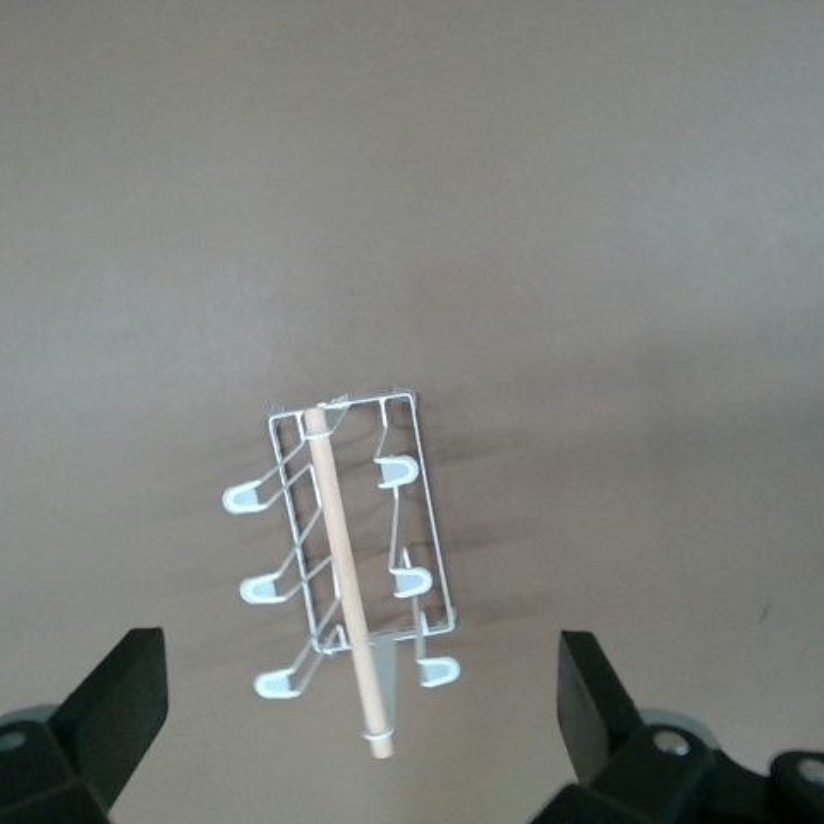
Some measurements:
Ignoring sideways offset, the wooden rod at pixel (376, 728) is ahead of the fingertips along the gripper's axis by 27.6 cm.
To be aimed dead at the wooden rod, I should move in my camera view down.
